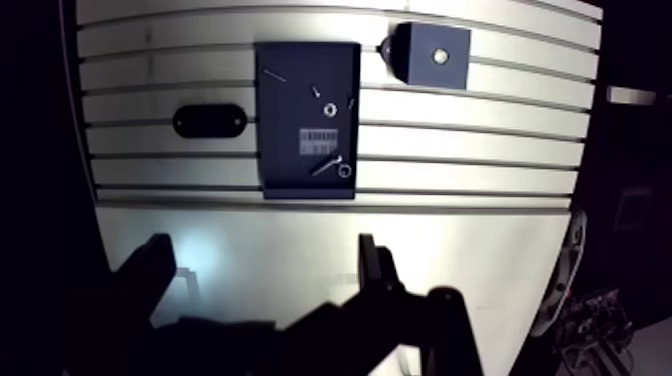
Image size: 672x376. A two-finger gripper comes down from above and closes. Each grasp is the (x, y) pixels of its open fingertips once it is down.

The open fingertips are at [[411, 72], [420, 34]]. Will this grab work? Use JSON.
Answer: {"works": false, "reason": "too_narrow"}

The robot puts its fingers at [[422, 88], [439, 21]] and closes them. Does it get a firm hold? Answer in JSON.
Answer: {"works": true}

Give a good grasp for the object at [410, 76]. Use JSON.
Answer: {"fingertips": [[421, 89], [426, 18]]}

